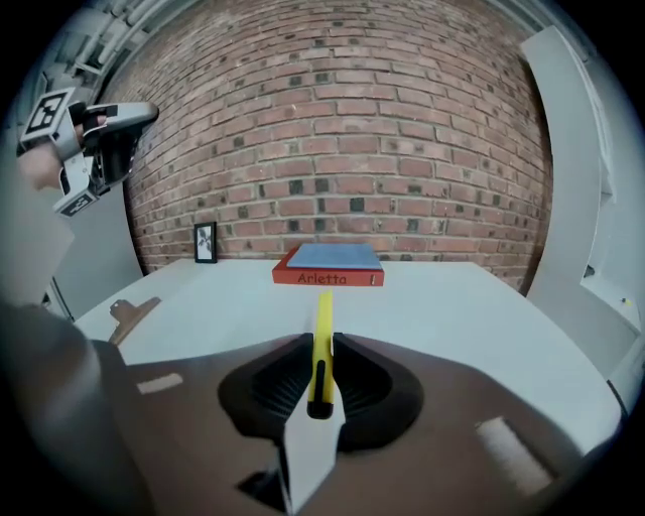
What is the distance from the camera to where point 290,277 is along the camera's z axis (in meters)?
0.343

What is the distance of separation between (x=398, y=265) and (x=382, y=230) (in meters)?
0.118

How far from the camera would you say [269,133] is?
0.369m

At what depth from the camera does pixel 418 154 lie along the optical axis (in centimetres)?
35.7

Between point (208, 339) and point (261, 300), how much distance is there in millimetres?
127

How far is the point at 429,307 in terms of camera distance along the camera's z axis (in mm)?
257

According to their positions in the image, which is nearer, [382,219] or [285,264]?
[285,264]

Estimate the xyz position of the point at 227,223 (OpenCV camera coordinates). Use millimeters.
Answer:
(-343, -123, 481)

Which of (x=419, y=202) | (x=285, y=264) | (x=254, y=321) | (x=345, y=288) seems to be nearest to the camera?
(x=254, y=321)

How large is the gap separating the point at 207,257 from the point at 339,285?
0.493 m

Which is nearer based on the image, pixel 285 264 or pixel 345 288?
pixel 345 288

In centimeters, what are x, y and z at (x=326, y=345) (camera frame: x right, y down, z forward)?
(0.1, 6.5, 10.3)

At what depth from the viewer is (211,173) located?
1.383ft

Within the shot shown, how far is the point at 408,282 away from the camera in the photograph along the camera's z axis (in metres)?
0.343

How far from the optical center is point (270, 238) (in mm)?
484

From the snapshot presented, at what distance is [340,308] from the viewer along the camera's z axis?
0.901 ft

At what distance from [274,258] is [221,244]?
0.738 feet

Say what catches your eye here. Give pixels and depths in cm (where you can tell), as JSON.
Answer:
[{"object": "clipboard clip", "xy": [132, 314]}, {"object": "thin yellow utility knife", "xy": [323, 344], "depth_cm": 10.4}]
